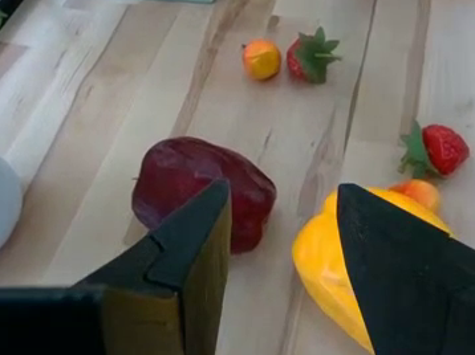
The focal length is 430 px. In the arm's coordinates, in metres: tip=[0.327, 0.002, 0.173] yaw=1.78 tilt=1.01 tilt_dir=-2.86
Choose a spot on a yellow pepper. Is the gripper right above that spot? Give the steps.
Yellow pepper: at (324, 262)
Where the gripper would land: (299, 336)
Offset right in the image ~ 0.015 m
Offset up in the image ~ 0.019 m
Image right, in the arm's axes = (cos(yaw), sin(yaw)) = (cos(1.78), sin(1.78)) = (-0.208, 0.978)
Image up, in the arm's axes = (-sin(yaw), cos(yaw)) = (-0.978, -0.208)
Move = offset right * image right + offset up * image up = 0.015 * (-0.208, 0.978) + 0.019 * (-0.978, -0.208) = (-0.022, 0.011) m
New position = tip + move = (0.327, 0.002) + (-0.022, 0.011) = (0.305, 0.013) m
Length of the move = sqrt((-0.022)**2 + 0.011**2) = 0.025 m
Lined up (within 0.02 m)? 0.025 >= 0.02, so no
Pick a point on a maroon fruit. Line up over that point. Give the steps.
Maroon fruit: at (171, 179)
Where the gripper would land: (299, 336)
Offset right in the image ~ -0.064 m
Offset up in the image ~ 0.071 m
Image right, in the arm's axes = (cos(yaw), sin(yaw)) = (cos(1.78), sin(1.78)) = (-0.208, 0.978)
Image up, in the arm's axes = (-sin(yaw), cos(yaw)) = (-0.978, -0.208)
Move = offset right * image right + offset up * image up = -0.064 * (-0.208, 0.978) + 0.071 * (-0.978, -0.208) = (-0.056, -0.077) m
New position = tip + move = (0.327, 0.002) + (-0.056, -0.077) = (0.271, -0.075) m
Length of the move = sqrt((-0.056)**2 + (-0.077)**2) = 0.095 m
Lined up before moving (within 0.02 m)? 0.095 >= 0.02, so no
